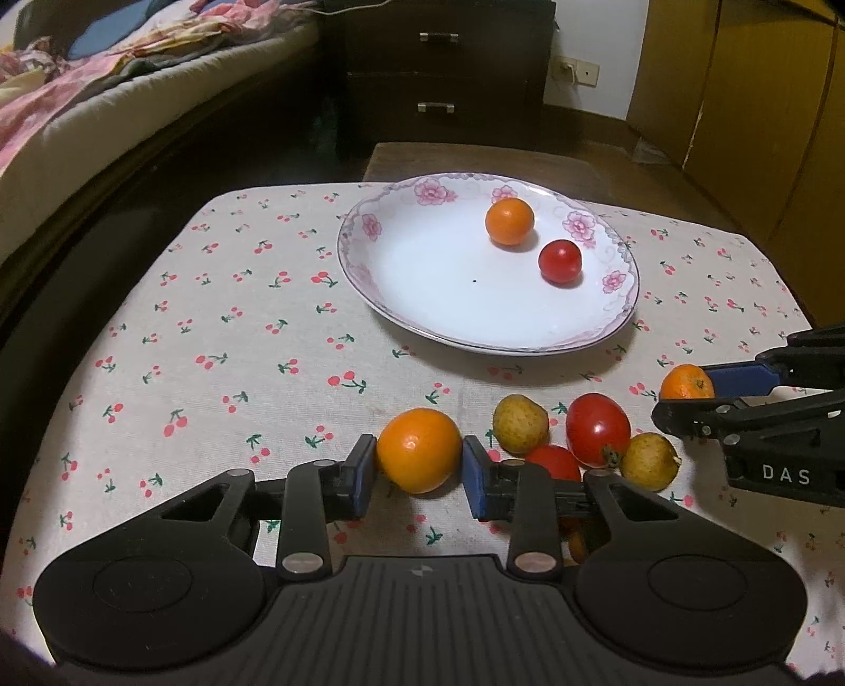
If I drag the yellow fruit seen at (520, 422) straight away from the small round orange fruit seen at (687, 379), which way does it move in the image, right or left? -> Left.
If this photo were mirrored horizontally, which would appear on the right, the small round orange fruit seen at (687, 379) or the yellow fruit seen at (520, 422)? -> The yellow fruit.
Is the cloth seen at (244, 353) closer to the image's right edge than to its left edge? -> No.
